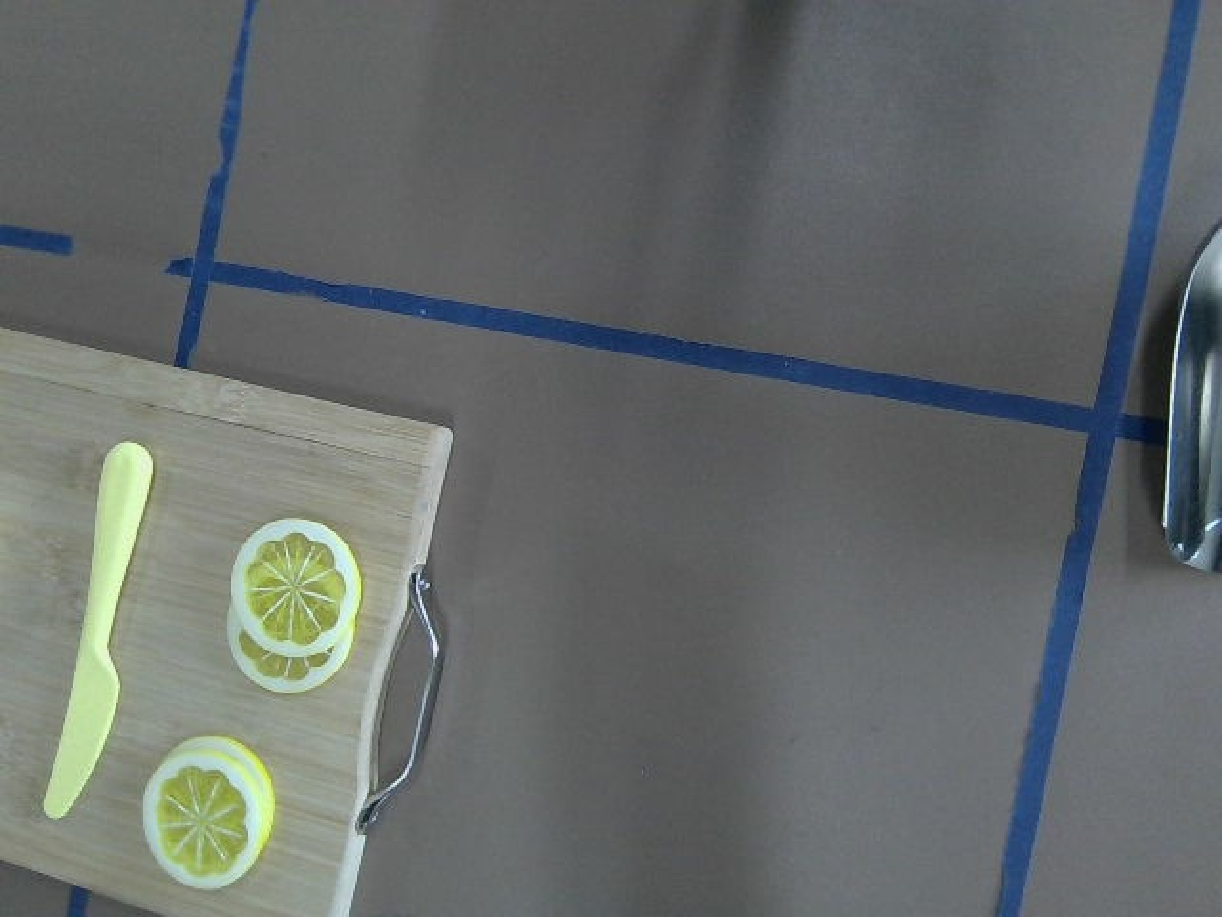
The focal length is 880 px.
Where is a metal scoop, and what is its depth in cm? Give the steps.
Pixel: (1194, 421)
Edge pixels: (1192, 270), (1192, 566)
Size in the image = 566 - 270 = 296 px
Physical size ≈ 11.0 cm
Distance = focal length * physical size / size in the image = 880 * 11.0 / 296 = 32.7 cm
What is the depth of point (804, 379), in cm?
36.8
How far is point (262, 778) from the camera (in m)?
0.38
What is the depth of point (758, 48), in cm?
37.6
